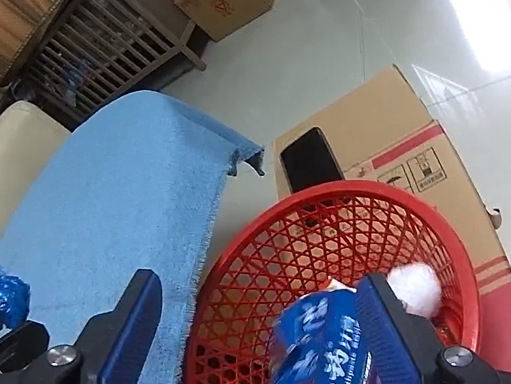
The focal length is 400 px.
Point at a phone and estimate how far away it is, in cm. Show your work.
Location: (308, 161)
Endpoints: (285, 173), (331, 151)
Size in pixels = sqrt((331 - 285)^2 + (173 - 151)^2) = 51 px
Physical size ≈ 7.0 cm
Depth = focal length * physical size / size in pixels = 400 * 7.0 / 51 = 54.9 cm
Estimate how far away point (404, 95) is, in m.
0.48
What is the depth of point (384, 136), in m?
0.47
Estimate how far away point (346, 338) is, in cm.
24.6
